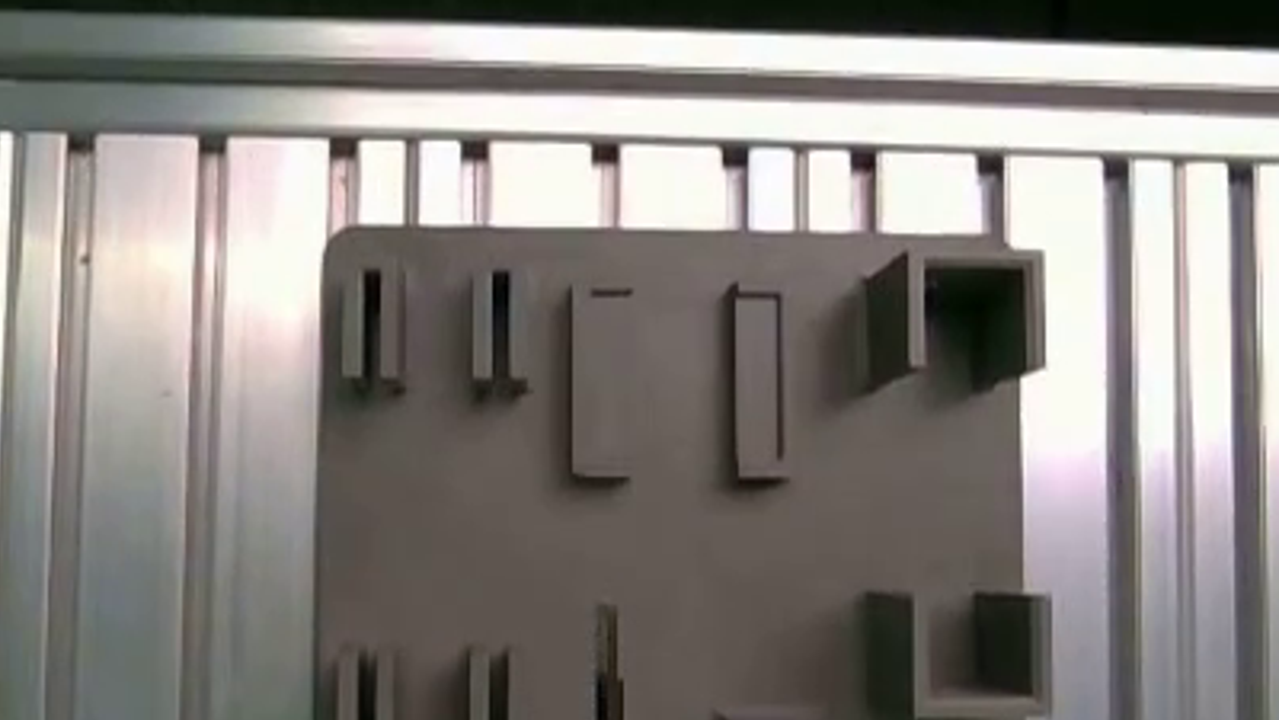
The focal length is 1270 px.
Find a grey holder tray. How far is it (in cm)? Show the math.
Location: (743, 443)
Edge pixels: (321, 606), (1043, 606)
Size in the image = 1043 − 321 = 722 px
Real size ≈ 20.1 cm
Depth = focal length × real size ÷ size in the image = 1270 × 20.1 ÷ 722 = 35.4 cm
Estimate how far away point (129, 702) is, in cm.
37.0
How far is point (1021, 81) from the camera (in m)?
0.39
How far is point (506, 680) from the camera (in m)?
0.36
